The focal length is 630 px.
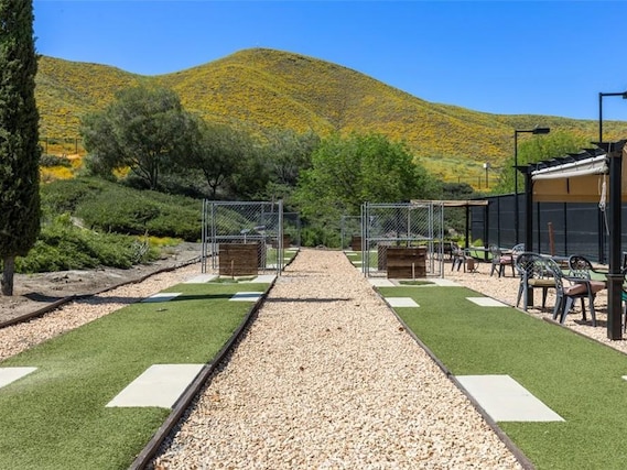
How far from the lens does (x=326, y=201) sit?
3474cm

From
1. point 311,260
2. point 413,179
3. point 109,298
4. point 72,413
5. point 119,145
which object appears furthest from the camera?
point 119,145

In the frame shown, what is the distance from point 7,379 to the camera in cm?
558

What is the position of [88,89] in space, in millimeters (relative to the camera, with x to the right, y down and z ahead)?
(-27917, -18077, 78377)

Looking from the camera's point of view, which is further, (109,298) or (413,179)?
(413,179)

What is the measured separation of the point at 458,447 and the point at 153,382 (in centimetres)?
270

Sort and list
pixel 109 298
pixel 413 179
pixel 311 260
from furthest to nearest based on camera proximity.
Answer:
pixel 413 179
pixel 311 260
pixel 109 298

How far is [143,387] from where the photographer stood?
203 inches

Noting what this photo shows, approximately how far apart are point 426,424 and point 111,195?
29.1m

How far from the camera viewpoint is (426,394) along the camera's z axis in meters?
5.07

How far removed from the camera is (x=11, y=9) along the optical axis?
1080 cm

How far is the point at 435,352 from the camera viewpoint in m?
6.56

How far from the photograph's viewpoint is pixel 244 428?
4.25 meters

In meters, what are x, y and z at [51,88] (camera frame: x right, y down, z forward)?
(-29.51, -16.50, 71.10)

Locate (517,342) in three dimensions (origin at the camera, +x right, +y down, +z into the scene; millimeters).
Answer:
(2320, 1229, 7060)

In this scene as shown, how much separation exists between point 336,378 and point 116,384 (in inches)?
74.9

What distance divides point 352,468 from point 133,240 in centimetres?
1938

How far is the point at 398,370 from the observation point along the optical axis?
5.94 metres

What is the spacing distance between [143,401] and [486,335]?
4397mm

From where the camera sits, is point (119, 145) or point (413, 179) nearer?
point (413, 179)

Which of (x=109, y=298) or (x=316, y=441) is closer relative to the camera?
(x=316, y=441)

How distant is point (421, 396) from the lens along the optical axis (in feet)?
16.4

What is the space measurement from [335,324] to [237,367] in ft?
8.93
